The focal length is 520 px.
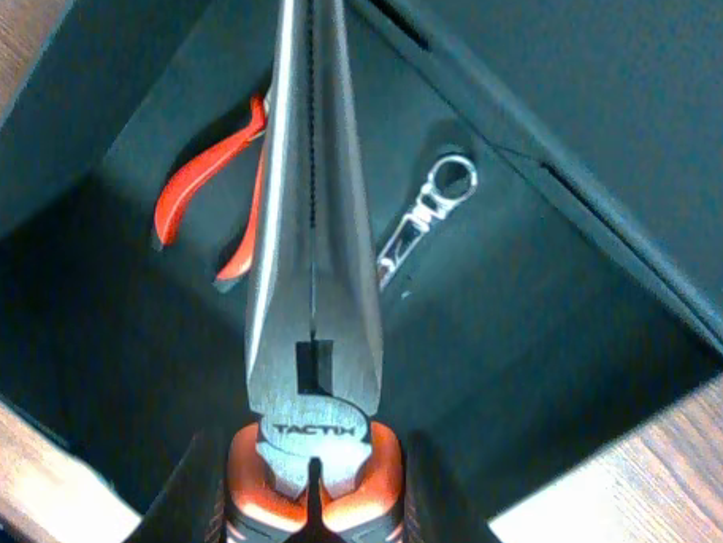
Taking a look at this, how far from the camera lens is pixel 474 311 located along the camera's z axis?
0.230 m

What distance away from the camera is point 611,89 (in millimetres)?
128

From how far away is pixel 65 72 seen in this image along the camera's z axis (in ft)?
0.480

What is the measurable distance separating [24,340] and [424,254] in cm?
16.7

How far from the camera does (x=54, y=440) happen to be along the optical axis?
7.01 inches

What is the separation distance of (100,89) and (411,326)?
0.157 metres

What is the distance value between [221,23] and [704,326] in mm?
193

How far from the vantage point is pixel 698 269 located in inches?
5.28

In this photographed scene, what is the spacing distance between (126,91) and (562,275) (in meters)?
0.190

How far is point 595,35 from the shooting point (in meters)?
0.128

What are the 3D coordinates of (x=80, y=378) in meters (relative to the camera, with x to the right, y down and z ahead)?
(-0.116, 0.044, 0.202)

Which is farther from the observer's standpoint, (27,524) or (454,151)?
(27,524)

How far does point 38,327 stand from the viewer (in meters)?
0.202

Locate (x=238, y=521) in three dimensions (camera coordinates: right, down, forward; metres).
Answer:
(-0.016, 0.033, 0.066)

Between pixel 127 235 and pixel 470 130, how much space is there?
0.159 m

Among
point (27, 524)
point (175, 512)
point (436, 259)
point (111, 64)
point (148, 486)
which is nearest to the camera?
point (175, 512)

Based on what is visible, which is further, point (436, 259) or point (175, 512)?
point (436, 259)

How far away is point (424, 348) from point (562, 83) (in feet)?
0.456

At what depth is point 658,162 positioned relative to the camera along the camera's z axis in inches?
5.16

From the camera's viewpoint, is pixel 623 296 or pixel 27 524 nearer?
pixel 623 296

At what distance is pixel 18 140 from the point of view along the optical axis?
0.151 m

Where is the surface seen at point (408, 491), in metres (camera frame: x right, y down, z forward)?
(0.006, 0.029, 0.070)

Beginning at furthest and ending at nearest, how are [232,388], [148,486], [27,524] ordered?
[27,524] > [232,388] > [148,486]
